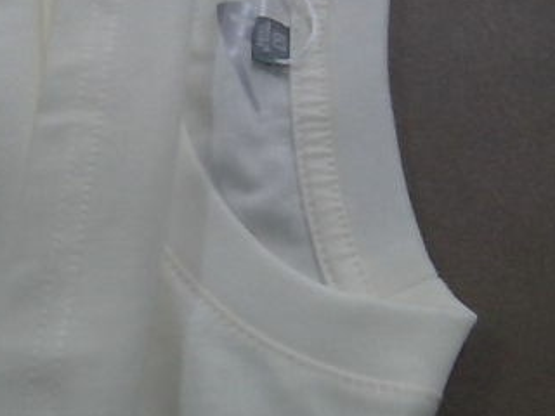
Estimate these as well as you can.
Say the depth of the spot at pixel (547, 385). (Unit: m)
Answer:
0.206m
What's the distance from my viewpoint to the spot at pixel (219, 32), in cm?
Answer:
24.1cm
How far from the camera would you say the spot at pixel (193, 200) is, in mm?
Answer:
221mm
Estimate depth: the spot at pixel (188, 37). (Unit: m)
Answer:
0.240m
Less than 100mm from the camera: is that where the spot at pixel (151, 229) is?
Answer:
No
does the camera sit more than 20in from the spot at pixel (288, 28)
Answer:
No
